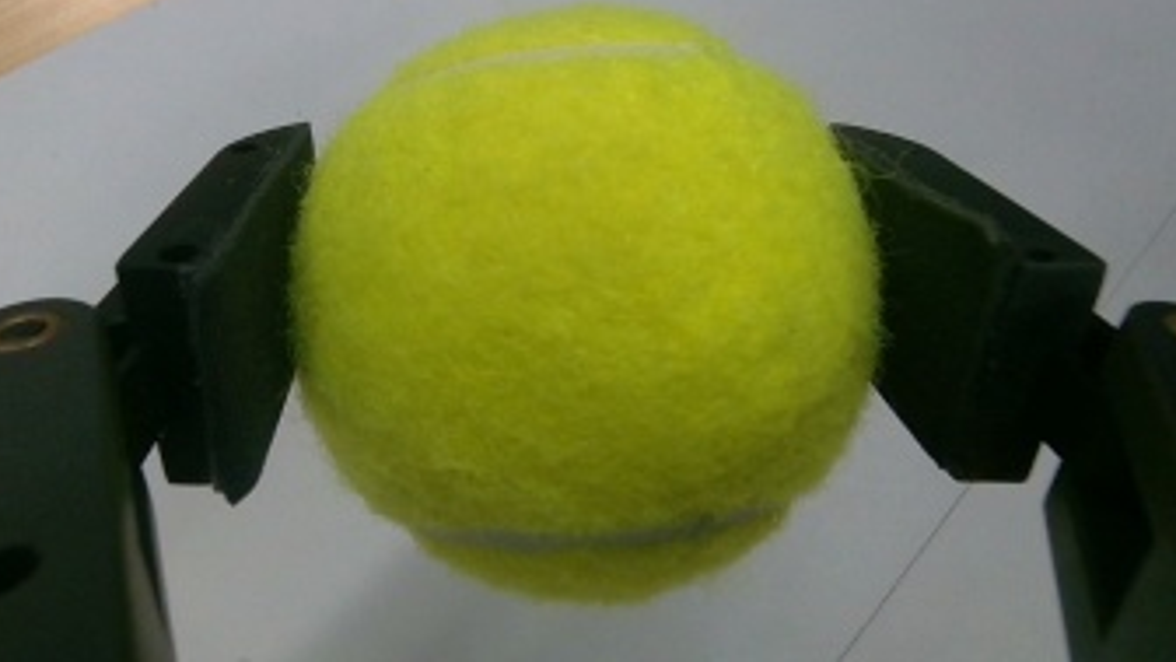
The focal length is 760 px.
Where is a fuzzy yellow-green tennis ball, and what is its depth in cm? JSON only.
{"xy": [586, 285], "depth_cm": 7.5}
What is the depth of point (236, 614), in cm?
18.4
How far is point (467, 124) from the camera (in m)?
0.080
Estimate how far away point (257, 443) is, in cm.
8.8
